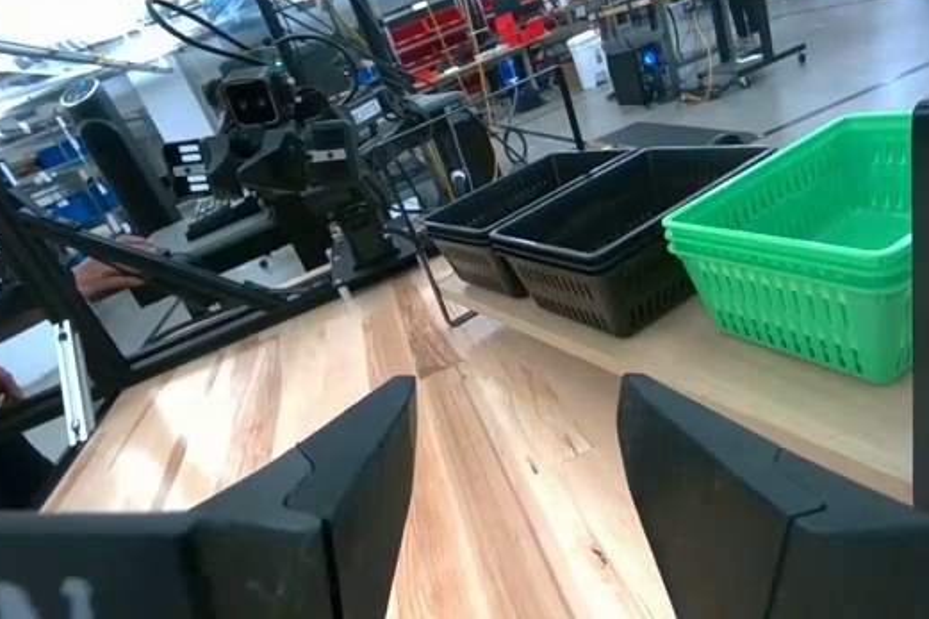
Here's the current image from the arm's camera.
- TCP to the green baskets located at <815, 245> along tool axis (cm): 12.5
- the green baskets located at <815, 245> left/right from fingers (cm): right 13.0
